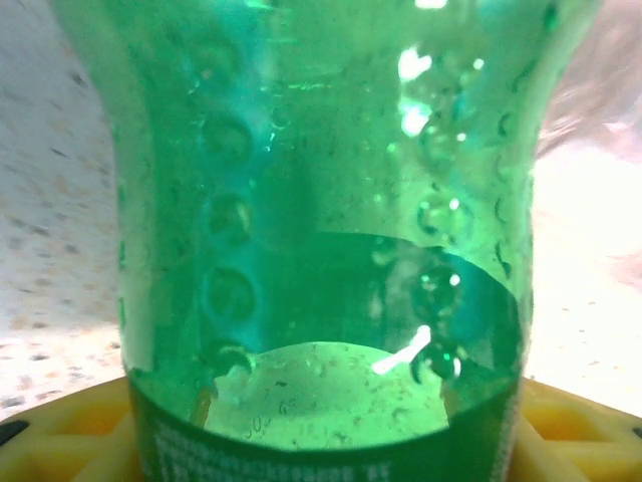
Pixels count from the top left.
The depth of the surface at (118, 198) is 0.11 m.
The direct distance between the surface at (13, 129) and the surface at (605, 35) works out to 0.18 m.
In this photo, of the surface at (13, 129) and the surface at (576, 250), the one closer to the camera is the surface at (13, 129).
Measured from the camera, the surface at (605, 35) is 0.13 m away.
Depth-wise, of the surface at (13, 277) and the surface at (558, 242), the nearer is the surface at (13, 277).
